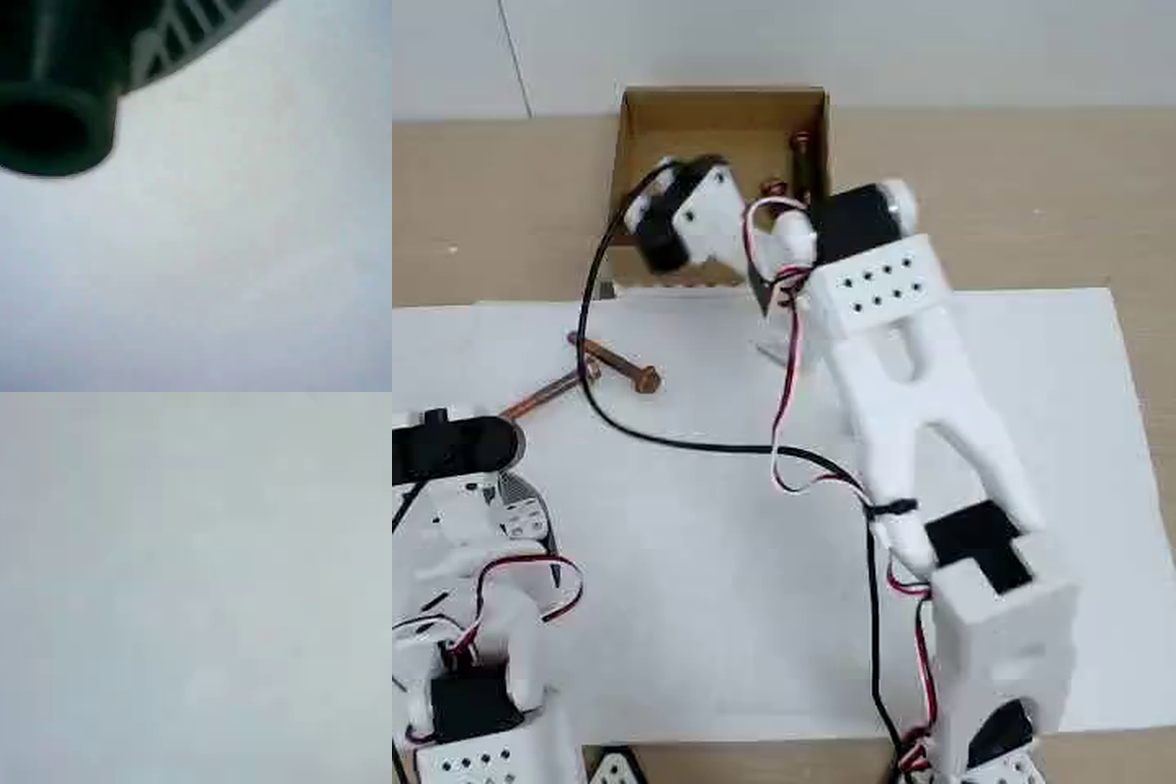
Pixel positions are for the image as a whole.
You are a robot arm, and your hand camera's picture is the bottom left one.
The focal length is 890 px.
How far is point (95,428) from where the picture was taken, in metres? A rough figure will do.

0.05 metres

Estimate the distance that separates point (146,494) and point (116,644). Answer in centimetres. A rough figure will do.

1 centimetre

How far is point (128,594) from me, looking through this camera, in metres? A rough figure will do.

0.05 metres

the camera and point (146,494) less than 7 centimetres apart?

yes

